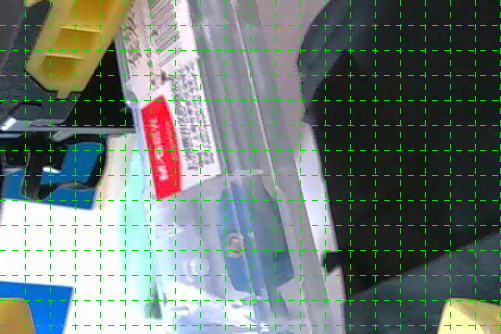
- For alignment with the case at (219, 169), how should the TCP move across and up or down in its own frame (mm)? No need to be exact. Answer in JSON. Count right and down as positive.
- {"right_mm": -4, "down_mm": -20}
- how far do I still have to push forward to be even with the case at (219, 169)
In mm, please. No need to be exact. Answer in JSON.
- {"estimate_mm": 22}
